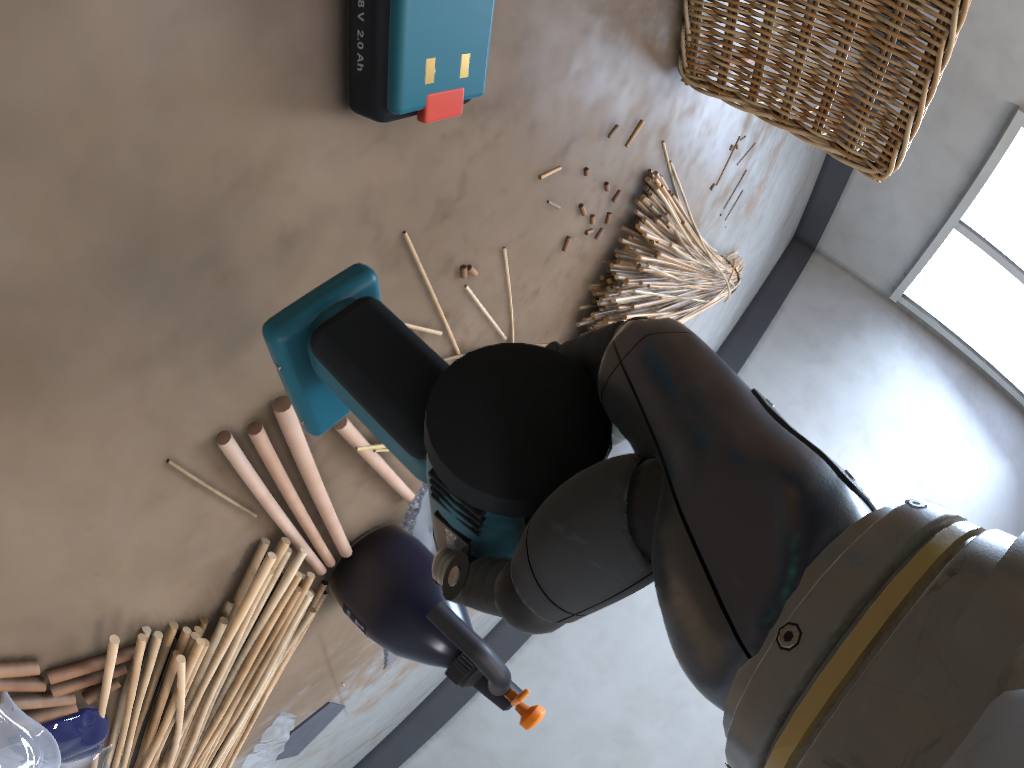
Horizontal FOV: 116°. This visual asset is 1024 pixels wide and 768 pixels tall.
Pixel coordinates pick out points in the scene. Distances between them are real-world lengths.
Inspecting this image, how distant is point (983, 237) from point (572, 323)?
243.8 cm

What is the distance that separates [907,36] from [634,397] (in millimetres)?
464

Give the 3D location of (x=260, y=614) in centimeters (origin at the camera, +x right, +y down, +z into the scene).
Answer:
(-27.1, 24.8, 46.0)

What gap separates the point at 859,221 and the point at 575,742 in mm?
3024

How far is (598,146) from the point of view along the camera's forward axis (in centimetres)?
46.8

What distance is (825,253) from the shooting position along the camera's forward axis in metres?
2.60

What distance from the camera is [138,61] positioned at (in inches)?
5.56

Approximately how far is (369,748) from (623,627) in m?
1.37

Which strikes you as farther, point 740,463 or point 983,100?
point 983,100

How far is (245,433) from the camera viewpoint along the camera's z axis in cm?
33.0

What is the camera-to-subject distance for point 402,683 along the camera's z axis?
139.8 centimetres

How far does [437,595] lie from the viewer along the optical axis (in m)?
0.54

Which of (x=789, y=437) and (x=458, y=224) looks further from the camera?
(x=458, y=224)

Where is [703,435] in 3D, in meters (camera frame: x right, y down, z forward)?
(0.036, 0.010, 0.090)

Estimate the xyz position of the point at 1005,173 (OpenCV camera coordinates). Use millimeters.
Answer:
(2119, -904, 1293)

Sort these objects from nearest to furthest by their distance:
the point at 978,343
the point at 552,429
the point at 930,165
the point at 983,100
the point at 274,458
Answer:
1. the point at 552,429
2. the point at 274,458
3. the point at 983,100
4. the point at 930,165
5. the point at 978,343

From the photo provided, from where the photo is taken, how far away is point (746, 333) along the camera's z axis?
2517 millimetres

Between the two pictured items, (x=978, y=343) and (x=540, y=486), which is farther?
(x=978, y=343)

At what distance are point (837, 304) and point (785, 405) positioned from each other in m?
0.75

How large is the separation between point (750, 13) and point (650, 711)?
2.46 m

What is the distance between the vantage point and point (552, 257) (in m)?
0.54

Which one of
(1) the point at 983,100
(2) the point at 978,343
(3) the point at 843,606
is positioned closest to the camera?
(3) the point at 843,606

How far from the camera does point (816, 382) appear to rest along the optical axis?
7.718 ft
